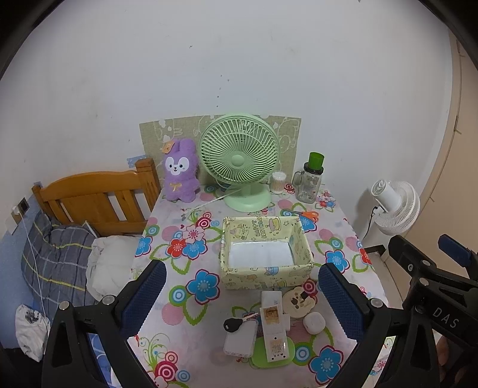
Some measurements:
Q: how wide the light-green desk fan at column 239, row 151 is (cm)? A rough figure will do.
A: 21
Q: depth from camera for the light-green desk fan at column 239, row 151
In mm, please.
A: 438
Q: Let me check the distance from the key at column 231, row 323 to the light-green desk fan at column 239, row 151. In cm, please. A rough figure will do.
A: 39
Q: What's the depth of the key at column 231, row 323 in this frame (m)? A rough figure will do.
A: 0.32
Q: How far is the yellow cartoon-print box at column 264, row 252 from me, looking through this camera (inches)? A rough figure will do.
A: 19
